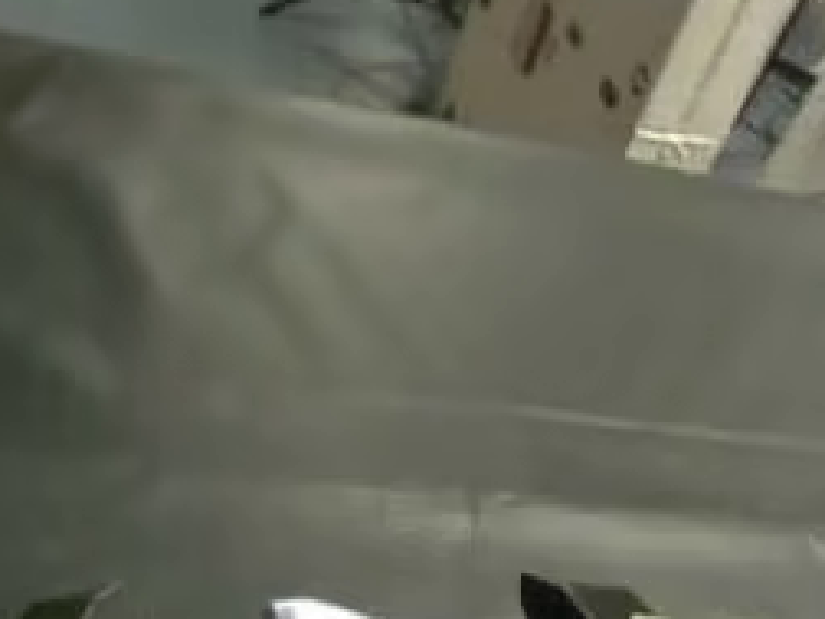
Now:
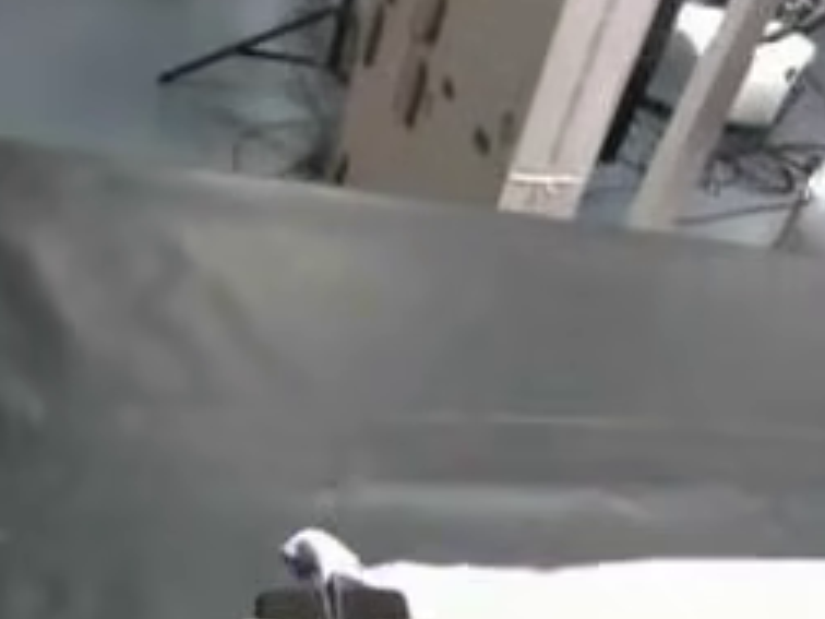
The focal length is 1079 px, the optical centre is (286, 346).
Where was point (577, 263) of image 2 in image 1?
[768, 240]
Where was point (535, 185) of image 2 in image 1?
[663, 144]
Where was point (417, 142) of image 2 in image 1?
[534, 91]
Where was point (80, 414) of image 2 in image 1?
[163, 394]
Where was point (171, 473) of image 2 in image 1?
[274, 479]
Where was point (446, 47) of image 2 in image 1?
out of view
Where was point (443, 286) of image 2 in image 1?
[608, 259]
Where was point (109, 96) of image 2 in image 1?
[209, 26]
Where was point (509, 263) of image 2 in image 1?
[686, 235]
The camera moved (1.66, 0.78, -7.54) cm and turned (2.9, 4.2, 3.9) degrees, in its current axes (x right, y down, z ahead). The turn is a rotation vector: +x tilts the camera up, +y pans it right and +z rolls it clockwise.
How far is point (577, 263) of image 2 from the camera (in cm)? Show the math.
In image 1: (768, 240)
Lens distortion: small
With the camera's turn undone = (768, 240) rotated by (-2.9, -4.2, -3.9) degrees = (668, 268)
Parallax in x = 668 - 577 = 91 px
Pixels from centre = 668 - 286 = 382 px
Depth = (focal length * move right - pixels from centre * move ahead) / parallax = (1079 * 1.66 - 382 * (-7.54)) / 91 = (1791.14 - (-2880.28)) / 91 = 4671.42 / 91 = 51.3 cm
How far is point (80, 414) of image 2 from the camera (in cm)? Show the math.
In image 1: (163, 394)
Lens distortion: small
With the camera's turn undone = (163, 394) rotated by (-2.9, -4.2, -3.9) degrees = (87, 461)
Parallax in y = 461 - 414 = 47 px
Pixels from centre = 461 - 346 = 115 px
Depth = (focal length * move down - pixels from centre * move ahead) / parallax = (1079 * 0.78 - 115 * (-7.54)) / 47 = (841.62 - (-867.1)) / 47 = 1708.72 / 47 = 36.4 cm
